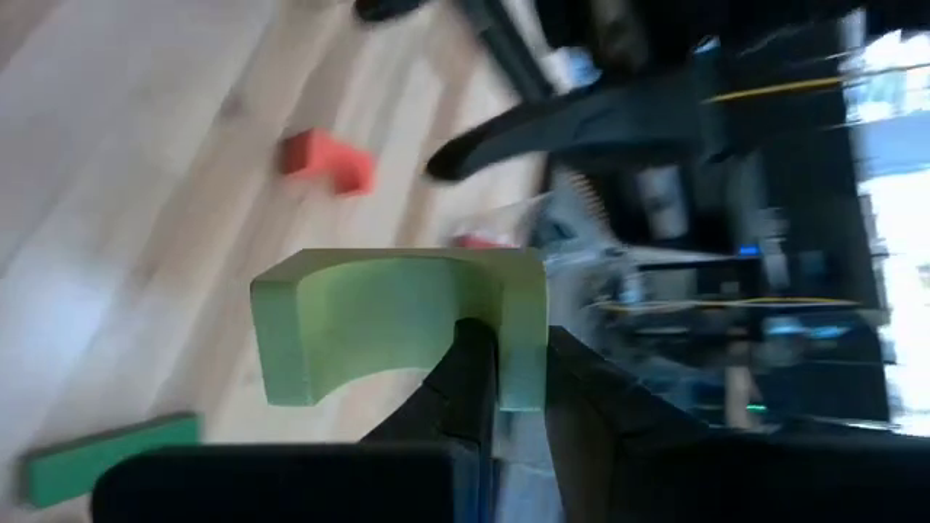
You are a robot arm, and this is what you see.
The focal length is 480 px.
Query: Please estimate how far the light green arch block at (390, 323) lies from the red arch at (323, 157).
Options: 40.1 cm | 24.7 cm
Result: 24.7 cm
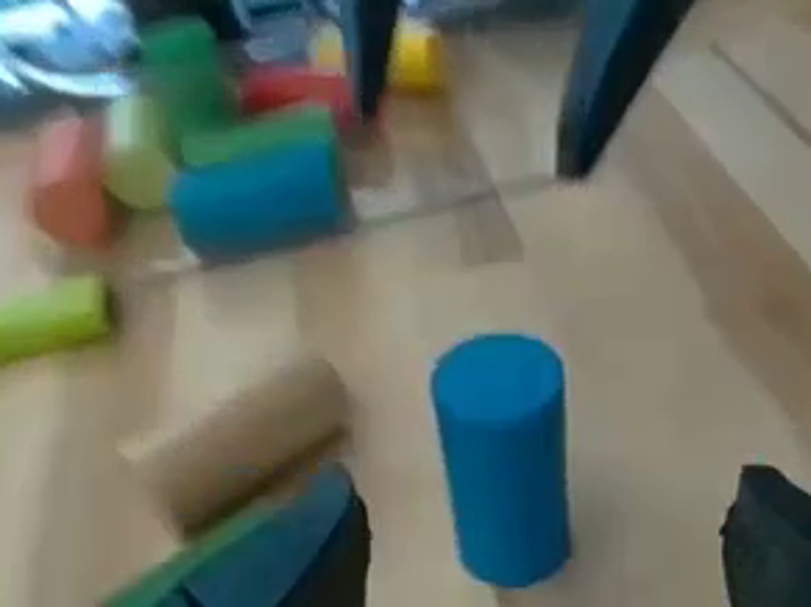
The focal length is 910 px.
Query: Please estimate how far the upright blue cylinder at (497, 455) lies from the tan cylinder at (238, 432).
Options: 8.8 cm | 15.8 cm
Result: 8.8 cm
